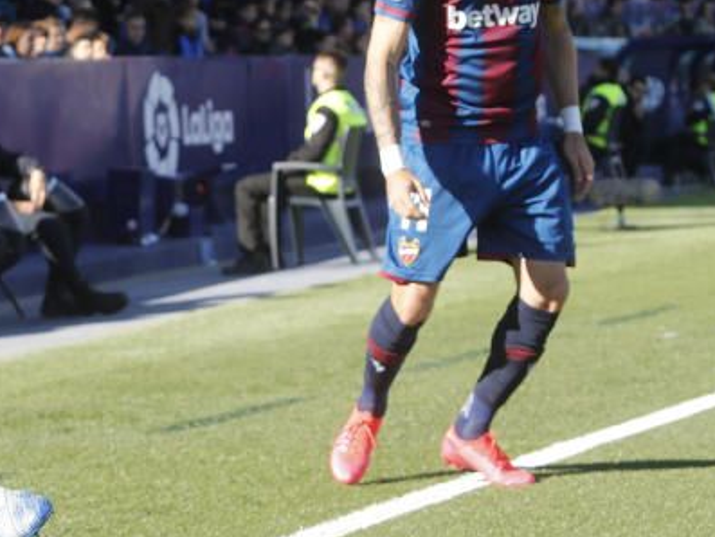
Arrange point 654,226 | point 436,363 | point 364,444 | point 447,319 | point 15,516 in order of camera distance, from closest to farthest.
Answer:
point 15,516 < point 364,444 < point 436,363 < point 447,319 < point 654,226

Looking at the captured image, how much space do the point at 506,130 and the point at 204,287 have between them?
29.8 ft

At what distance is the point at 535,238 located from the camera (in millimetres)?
7667

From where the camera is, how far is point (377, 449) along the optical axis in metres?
8.60

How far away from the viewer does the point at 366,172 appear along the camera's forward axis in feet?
74.4

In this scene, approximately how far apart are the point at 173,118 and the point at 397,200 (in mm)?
11982

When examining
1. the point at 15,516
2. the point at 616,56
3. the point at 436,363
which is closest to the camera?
the point at 15,516

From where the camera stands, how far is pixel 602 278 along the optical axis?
16132mm

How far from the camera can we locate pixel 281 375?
1108 centimetres

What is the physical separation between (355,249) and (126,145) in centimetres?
224

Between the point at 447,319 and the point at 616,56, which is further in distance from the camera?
the point at 616,56

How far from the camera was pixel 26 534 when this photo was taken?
4396mm

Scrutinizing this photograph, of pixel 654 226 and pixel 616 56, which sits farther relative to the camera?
pixel 616 56

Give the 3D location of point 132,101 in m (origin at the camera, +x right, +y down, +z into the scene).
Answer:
(-1.84, -1.36, 18.47)

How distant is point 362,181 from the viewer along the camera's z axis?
22896 mm

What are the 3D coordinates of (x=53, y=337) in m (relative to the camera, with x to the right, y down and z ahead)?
(-1.81, 0.42, 13.47)

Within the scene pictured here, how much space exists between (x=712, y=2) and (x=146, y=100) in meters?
22.9

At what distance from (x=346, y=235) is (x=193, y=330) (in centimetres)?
434

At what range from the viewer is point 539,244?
25.1 ft

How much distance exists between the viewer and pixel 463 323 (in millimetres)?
13509

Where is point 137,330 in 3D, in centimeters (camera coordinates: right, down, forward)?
(-132, 38, 1364)

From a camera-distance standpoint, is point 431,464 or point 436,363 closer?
point 431,464

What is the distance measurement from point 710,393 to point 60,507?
3558 millimetres
